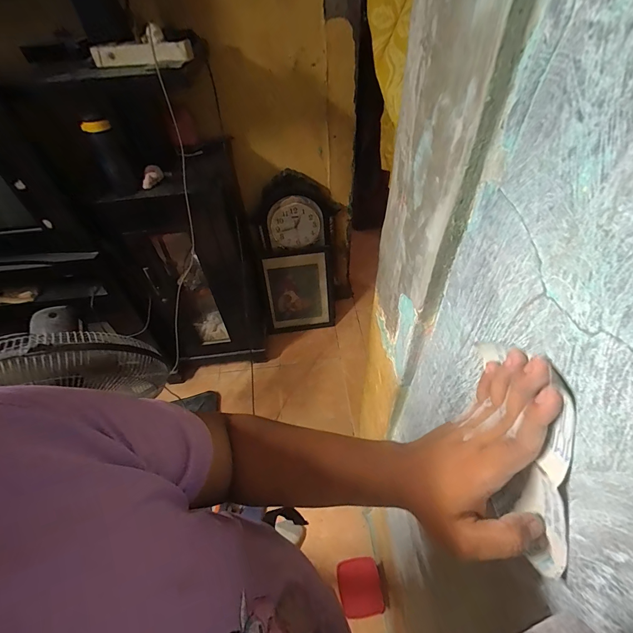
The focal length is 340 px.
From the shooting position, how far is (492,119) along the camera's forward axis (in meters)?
0.233

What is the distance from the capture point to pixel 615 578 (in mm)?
178

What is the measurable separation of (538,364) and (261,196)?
4.413 feet

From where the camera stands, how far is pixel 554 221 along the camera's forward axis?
195mm

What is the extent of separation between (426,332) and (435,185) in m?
0.180

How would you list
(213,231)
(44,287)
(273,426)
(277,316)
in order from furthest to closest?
(277,316), (213,231), (44,287), (273,426)

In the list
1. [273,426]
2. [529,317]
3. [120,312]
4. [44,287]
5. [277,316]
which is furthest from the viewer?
[277,316]

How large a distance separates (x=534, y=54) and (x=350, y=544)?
4.465ft

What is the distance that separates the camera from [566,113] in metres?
0.179

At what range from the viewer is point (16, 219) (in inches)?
36.10

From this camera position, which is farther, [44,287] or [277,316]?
[277,316]

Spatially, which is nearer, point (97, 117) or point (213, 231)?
point (97, 117)

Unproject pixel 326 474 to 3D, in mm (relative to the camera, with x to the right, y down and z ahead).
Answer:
(9, 153, 325)

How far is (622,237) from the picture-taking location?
0.505 ft

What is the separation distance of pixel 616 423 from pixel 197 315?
1439 millimetres

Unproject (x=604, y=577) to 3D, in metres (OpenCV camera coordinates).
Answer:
(0.160, 0.145, 0.186)

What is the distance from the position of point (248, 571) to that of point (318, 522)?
112.8 centimetres

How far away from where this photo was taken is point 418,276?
385 millimetres

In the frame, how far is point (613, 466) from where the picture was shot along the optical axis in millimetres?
171

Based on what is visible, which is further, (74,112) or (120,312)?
(120,312)

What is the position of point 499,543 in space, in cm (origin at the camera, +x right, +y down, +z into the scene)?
(12.1, 15.1, 22.3)

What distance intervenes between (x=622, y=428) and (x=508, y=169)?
0.171 meters

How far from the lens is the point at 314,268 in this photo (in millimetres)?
1662
